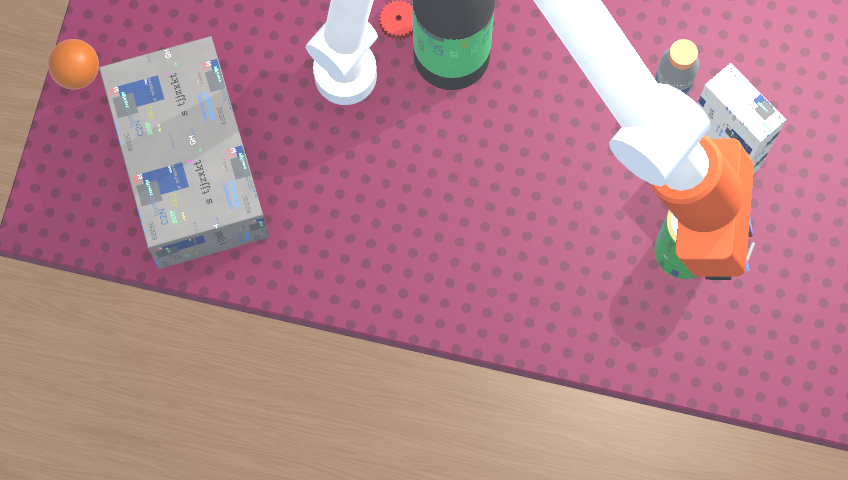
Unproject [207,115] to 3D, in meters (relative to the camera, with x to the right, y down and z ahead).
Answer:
(-0.235, -0.135, 2.057)

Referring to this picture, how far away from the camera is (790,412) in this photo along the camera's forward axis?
2.060 metres

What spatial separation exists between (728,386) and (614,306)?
0.151 metres

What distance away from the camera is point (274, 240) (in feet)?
6.933

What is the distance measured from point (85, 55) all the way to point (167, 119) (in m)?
0.140

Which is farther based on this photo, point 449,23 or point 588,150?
point 588,150

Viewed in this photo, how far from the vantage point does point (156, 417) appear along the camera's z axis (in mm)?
2975

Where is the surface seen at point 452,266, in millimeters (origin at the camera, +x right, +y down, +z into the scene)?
(32, 29, 2105)

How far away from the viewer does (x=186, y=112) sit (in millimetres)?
2058

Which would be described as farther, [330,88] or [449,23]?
[330,88]

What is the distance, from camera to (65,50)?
2114 mm

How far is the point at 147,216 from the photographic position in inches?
79.79

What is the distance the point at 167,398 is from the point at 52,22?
669 mm

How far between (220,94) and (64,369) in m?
1.058

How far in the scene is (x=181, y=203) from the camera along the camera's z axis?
2030mm

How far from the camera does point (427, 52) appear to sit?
2073mm

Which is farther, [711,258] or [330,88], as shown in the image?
[330,88]
